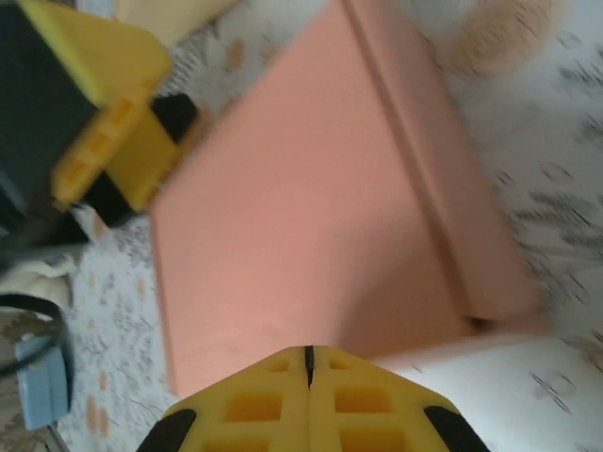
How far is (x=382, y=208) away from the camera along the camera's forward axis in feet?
0.288

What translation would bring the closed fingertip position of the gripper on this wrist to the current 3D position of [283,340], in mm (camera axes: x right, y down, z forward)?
(-8, -1, 17)

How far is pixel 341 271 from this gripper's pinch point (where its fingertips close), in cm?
2.5

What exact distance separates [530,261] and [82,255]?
46.1cm

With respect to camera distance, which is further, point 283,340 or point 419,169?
point 283,340

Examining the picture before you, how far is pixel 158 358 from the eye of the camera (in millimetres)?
275

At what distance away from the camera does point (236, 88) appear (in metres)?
0.217

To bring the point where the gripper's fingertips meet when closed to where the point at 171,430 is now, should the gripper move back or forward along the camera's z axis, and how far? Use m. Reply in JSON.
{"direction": "back", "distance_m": 0.037}

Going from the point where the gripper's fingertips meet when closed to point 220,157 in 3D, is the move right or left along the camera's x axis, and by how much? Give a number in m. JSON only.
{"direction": "left", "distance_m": 0.034}

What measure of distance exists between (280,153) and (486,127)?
0.216 feet

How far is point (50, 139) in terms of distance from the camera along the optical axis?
0.103m

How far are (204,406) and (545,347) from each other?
92 millimetres

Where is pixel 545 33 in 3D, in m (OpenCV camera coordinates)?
(0.070, -0.056, 0.105)

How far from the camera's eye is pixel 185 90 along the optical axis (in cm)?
26.3

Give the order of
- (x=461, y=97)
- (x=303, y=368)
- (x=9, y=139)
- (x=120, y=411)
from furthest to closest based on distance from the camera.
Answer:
(x=120, y=411), (x=461, y=97), (x=9, y=139), (x=303, y=368)

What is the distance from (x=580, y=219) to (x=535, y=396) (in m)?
0.051

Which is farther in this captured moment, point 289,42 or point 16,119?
point 289,42

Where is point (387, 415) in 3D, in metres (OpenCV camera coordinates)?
(0.014, 0.031, 0.060)

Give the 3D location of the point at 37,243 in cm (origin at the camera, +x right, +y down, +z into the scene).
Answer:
(-9.3, 0.6, 12.7)

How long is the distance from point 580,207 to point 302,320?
0.081 m

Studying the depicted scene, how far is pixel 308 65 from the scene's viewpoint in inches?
4.44

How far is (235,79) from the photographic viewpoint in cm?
21.9

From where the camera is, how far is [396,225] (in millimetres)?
85

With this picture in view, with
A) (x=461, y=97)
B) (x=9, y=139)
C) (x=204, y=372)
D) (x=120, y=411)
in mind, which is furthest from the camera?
(x=120, y=411)

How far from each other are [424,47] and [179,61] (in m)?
0.205

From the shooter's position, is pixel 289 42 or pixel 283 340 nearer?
pixel 283 340

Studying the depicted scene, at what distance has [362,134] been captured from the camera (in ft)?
0.313
